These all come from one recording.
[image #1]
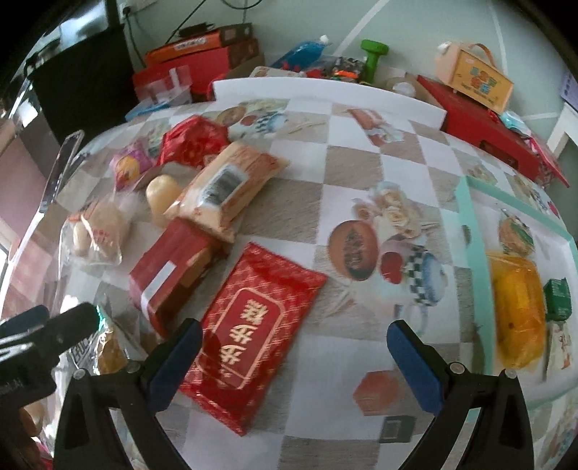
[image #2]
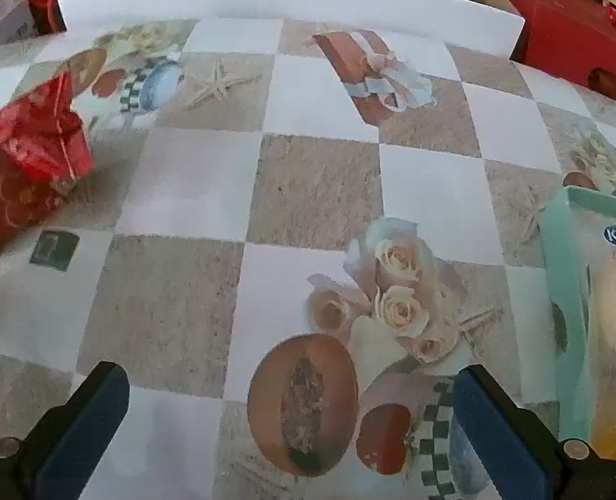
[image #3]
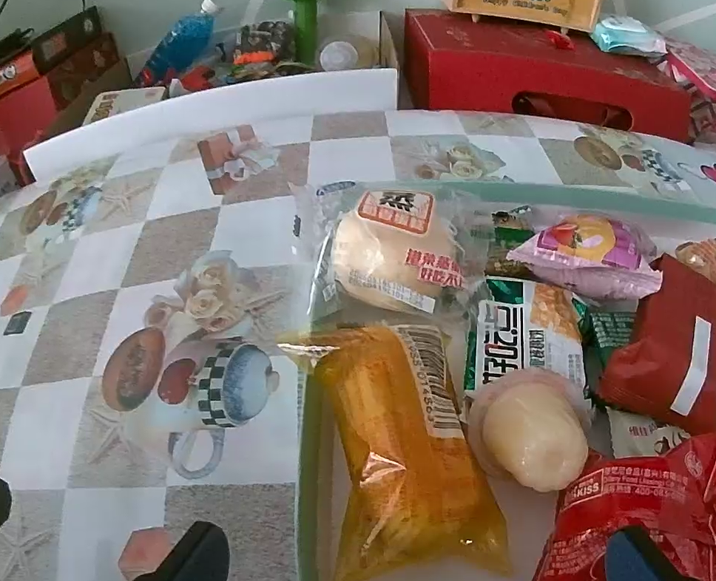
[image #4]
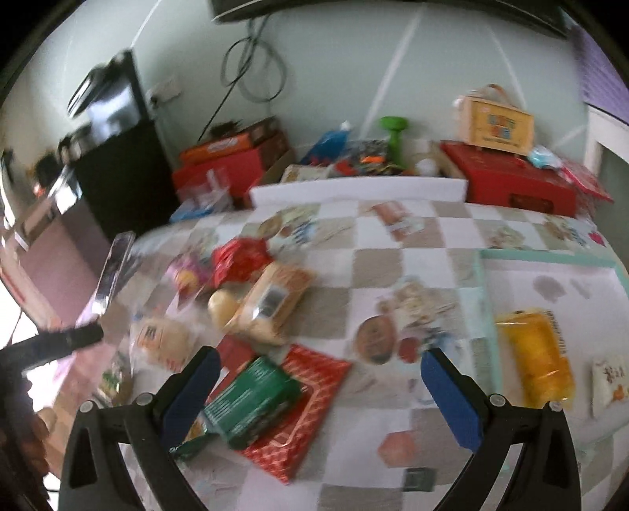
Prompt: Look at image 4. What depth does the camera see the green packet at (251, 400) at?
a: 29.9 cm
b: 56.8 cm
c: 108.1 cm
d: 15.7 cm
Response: d

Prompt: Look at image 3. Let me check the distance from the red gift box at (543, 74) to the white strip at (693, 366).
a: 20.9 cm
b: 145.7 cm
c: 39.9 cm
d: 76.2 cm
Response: c

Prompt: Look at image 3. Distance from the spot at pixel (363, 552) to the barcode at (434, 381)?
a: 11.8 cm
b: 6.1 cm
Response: b

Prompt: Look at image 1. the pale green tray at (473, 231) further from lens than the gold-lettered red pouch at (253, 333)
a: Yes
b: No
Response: a

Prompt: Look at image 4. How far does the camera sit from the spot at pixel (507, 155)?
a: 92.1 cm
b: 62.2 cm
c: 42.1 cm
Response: c

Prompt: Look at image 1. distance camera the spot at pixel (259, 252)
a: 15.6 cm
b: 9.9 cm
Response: a

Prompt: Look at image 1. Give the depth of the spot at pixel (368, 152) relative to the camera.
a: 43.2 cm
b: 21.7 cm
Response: b

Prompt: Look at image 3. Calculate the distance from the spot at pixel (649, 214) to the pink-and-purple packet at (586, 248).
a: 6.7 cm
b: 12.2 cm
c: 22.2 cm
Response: b

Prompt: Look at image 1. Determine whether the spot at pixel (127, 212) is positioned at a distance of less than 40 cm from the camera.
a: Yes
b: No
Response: a

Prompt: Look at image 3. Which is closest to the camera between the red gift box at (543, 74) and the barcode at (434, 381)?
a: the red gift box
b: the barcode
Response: b

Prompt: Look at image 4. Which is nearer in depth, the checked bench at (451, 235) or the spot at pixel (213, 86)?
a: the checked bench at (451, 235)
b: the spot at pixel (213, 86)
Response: a

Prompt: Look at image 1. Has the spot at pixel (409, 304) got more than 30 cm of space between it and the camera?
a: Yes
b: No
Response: b

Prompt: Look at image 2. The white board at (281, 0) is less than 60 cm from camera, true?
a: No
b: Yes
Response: b

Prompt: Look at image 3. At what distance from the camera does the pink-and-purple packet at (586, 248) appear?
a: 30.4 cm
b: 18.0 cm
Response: b

